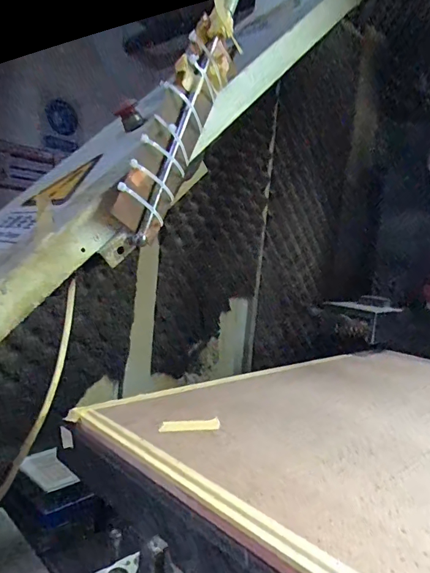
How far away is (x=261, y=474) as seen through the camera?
30.9cm

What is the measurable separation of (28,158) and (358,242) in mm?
886

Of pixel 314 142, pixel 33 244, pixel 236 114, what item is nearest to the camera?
pixel 33 244

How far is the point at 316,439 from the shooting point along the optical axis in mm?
378

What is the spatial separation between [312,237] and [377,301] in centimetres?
29.9

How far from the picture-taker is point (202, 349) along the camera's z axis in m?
0.89

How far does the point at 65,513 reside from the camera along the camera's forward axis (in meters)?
0.55

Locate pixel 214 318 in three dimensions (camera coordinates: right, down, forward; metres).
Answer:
(-0.001, 0.065, 0.890)

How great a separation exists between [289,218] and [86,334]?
1.805ft

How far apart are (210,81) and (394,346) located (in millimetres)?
606

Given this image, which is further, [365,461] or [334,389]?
[334,389]

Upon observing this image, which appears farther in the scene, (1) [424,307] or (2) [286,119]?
(2) [286,119]

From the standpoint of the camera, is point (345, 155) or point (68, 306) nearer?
point (68, 306)

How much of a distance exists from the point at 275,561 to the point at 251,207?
0.73 meters

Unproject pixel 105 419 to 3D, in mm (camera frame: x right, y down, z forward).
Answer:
(-99, 119, 388)

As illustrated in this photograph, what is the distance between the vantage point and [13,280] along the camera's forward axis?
1.265 feet

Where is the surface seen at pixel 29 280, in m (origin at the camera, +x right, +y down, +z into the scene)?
(-0.167, -0.005, 0.389)

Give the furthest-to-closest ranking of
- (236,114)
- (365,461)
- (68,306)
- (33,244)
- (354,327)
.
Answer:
1. (354,327)
2. (236,114)
3. (68,306)
4. (33,244)
5. (365,461)

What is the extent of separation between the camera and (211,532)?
0.27 m

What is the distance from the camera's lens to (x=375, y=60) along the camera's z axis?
3.348 feet

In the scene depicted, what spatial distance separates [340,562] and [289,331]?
2.757 ft

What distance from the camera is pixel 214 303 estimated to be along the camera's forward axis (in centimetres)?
88.9

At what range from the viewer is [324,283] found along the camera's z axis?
1.13 meters
